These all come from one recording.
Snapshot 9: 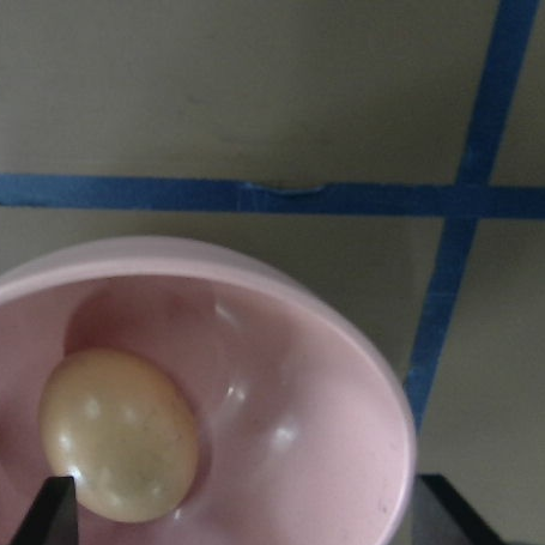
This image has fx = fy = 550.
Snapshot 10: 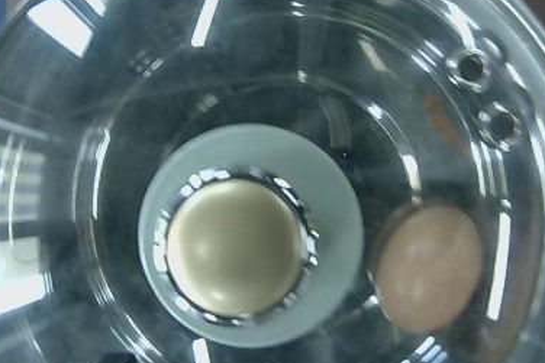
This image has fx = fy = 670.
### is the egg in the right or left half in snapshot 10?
right

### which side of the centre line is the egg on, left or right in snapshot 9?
left

